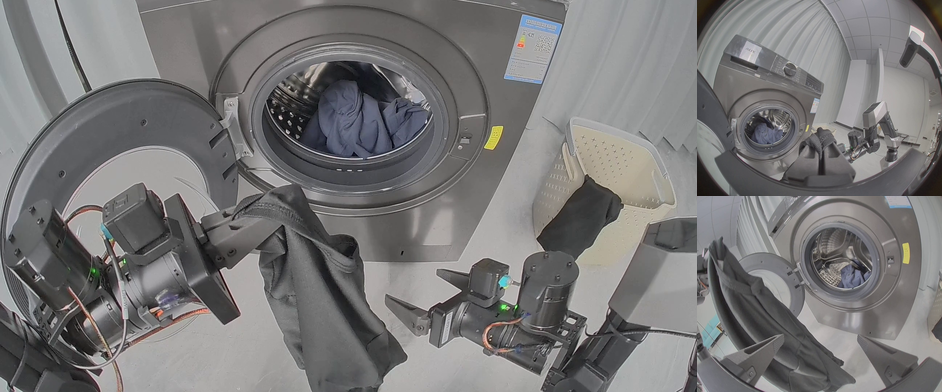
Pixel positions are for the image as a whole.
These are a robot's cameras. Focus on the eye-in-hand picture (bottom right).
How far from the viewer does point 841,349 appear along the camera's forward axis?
42.6 centimetres

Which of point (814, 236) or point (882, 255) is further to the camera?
point (814, 236)

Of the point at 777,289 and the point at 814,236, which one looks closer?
the point at 814,236

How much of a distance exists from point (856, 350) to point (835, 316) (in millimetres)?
250

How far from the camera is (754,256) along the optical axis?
28.0 centimetres

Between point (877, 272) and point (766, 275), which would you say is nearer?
point (877, 272)

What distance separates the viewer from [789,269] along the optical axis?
35.9 centimetres

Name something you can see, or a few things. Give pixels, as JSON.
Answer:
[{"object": "garment", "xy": [773, 333]}]

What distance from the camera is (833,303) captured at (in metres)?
0.415

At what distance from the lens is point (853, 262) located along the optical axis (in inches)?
18.86

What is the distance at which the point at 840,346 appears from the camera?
1.449 ft

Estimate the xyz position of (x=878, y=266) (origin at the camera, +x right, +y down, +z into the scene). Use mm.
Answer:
(175, -84, 194)

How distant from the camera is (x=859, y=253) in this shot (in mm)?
429

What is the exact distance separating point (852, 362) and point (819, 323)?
41.1 cm

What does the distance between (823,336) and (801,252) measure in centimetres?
57.5

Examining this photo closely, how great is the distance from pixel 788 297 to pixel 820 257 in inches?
16.44

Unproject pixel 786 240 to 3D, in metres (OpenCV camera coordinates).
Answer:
(-0.153, -0.255, 0.315)

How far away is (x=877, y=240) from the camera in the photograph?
16.0 centimetres
